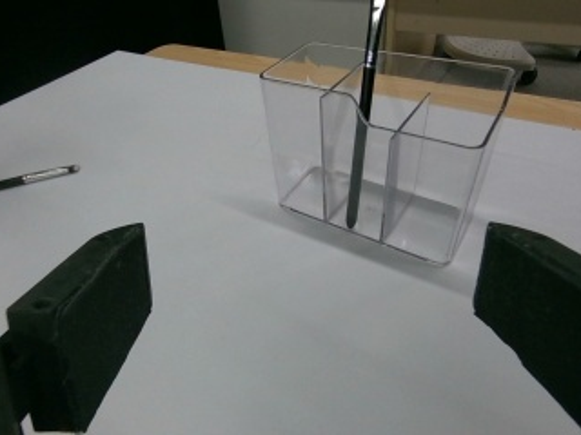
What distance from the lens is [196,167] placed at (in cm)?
34.5

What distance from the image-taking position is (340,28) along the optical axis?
1476 millimetres

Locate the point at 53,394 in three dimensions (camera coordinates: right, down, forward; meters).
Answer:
(-0.038, 0.028, 0.061)

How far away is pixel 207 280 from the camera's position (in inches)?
9.82

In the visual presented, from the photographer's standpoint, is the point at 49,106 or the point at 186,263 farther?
the point at 49,106

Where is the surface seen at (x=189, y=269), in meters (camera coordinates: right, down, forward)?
(-0.066, 0.034, 0.258)

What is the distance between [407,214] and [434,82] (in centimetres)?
8.1

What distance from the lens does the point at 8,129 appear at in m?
0.437

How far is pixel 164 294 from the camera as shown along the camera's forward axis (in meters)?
0.243

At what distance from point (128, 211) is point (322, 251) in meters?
0.160

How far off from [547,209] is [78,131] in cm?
43.8

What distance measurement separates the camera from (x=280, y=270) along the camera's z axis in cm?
25.0

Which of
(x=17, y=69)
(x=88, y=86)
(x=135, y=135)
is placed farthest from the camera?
(x=17, y=69)

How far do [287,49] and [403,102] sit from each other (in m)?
1.540

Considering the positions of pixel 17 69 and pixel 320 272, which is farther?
pixel 17 69

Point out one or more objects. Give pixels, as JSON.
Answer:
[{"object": "clear organizer", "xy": [438, 164]}]

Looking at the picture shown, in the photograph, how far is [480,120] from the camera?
23.2cm

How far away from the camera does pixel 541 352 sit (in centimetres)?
8.1
